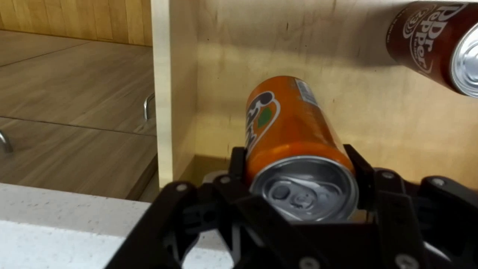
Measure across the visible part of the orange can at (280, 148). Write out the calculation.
True span ≈ 5.0 cm
Edges: (246, 148), (343, 148)
Span in pixels = 343 - 246 = 97 px
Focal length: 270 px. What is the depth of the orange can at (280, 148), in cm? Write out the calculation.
Depth = focal length * true span / span in pixels = 270 * 5.0 / 97 = 13.9 cm
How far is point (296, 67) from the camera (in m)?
0.283
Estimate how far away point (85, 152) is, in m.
0.329
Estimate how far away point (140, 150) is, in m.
0.344
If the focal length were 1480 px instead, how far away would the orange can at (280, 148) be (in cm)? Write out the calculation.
Depth = focal length * true span / span in pixels = 1480 * 5.0 / 97 = 76.3 cm
